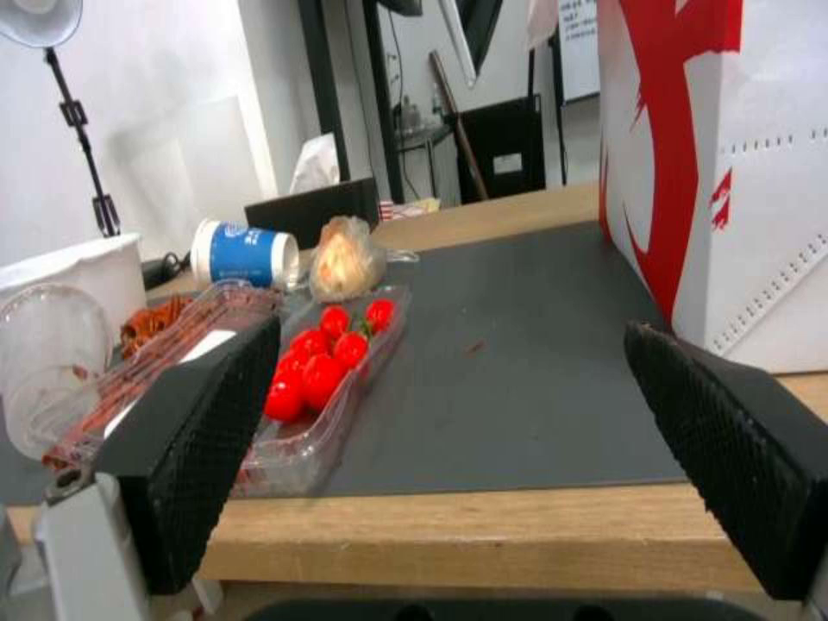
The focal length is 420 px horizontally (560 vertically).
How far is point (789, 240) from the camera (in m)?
0.209
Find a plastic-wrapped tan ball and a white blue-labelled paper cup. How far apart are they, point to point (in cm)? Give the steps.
Plastic-wrapped tan ball: pixel (346, 256), depth ≈ 48.3 cm
White blue-labelled paper cup: pixel (245, 254), depth ≈ 54.3 cm
Gap across the image ≈ 14.2 cm
Depth gap = 54.3 − 48.3 = 6.0 cm
Total distance = √(gap across the image² + depth gap²) = √(14.2² + 6.0²) = 15.4 cm
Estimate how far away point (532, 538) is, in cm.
18.0
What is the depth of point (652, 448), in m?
0.205
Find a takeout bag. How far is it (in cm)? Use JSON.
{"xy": [733, 156], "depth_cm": 20.4}
